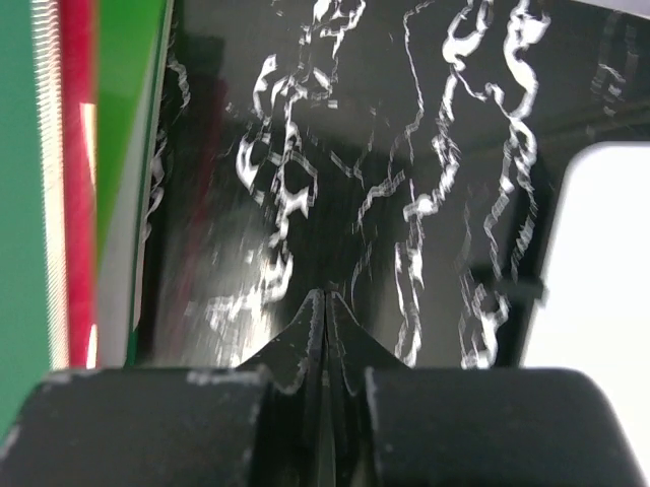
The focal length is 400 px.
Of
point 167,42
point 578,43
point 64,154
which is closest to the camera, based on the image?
point 64,154

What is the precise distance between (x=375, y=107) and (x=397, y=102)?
0.048 ft

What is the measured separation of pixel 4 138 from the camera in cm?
21.3

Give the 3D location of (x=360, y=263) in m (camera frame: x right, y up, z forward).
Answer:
(0.020, -0.010, 0.263)

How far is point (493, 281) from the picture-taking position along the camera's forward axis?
0.267 metres

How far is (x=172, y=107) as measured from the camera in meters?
0.239

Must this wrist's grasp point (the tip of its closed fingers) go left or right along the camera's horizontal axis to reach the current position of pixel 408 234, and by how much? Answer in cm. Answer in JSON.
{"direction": "right", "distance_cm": 5.4}

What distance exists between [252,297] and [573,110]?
24.5cm

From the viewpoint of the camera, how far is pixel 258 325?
0.264 meters

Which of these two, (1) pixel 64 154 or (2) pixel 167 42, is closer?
(1) pixel 64 154

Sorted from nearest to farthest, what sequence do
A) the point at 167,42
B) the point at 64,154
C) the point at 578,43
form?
the point at 64,154, the point at 167,42, the point at 578,43

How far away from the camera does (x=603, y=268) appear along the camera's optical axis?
225 mm

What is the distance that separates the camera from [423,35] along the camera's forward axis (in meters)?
0.246

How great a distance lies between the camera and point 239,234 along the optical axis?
254 mm

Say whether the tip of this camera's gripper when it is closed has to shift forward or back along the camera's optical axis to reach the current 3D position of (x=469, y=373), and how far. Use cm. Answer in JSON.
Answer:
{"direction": "back", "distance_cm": 11.5}

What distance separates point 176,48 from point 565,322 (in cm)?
28.6

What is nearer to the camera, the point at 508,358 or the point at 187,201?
the point at 187,201

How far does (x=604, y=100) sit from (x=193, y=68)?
266 mm

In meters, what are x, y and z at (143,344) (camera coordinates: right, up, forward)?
(-0.121, -0.063, 0.259)

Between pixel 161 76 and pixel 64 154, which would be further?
pixel 161 76

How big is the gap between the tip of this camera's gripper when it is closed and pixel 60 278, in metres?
0.104

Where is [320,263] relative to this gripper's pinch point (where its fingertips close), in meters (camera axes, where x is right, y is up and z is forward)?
(-0.004, 0.009, 0.112)

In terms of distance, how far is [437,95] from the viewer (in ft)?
0.826

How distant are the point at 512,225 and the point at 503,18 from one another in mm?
132

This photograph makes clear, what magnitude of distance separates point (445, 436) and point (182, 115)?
0.251m

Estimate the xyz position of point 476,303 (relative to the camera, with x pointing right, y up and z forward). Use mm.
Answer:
(102, -39, 274)

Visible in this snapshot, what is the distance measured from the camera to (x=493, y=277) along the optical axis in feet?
0.893
